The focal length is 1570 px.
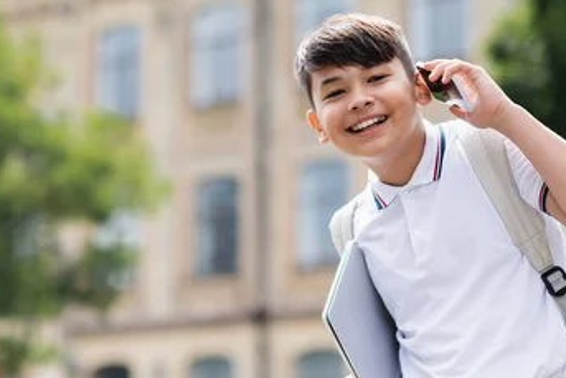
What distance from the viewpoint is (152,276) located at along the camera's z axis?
28.6m

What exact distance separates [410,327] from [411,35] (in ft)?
73.7

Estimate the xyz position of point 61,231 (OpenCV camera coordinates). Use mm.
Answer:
(-4186, 812, 29770)

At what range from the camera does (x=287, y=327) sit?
86.8 ft

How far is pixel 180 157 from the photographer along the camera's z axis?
28.3 meters

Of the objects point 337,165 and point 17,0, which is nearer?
point 337,165

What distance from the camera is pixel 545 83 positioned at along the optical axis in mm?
14632

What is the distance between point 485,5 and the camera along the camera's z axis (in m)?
24.7

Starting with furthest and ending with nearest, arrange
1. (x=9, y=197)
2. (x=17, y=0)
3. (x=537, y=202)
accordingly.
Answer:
(x=17, y=0), (x=9, y=197), (x=537, y=202)

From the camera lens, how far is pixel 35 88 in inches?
936

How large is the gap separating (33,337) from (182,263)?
3281mm

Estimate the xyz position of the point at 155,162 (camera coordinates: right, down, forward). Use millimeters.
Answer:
(-2239, -465, 27704)

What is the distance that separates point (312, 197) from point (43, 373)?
21.1 ft

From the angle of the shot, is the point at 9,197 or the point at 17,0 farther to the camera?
the point at 17,0

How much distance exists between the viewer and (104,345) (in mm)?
28750

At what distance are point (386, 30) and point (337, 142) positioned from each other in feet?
0.82

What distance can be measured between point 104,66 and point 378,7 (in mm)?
6317

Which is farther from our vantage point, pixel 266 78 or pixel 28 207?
pixel 266 78

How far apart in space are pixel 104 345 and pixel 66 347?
768mm

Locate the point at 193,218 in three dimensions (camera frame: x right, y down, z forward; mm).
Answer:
(-1593, 531, 28141)

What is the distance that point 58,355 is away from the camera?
25.0 meters

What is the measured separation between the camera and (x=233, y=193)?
27.6 meters

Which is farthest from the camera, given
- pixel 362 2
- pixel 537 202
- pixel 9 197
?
pixel 362 2
